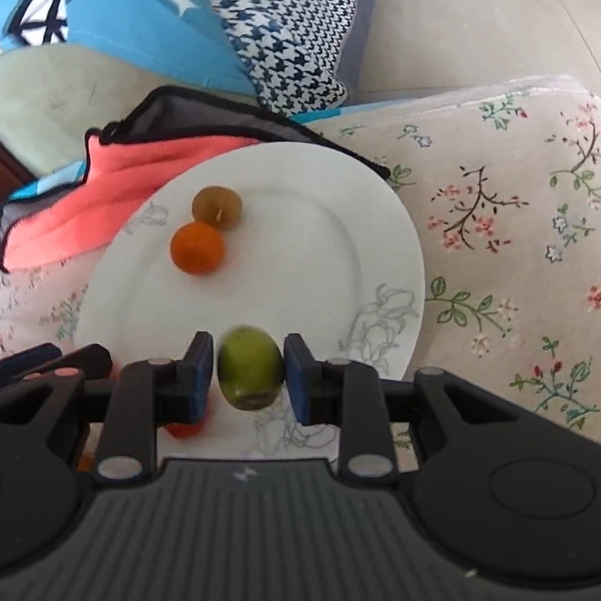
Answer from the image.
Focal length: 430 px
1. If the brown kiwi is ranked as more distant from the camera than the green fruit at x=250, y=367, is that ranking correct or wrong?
Correct
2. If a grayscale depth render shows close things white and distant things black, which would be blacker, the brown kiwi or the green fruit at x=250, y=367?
The brown kiwi
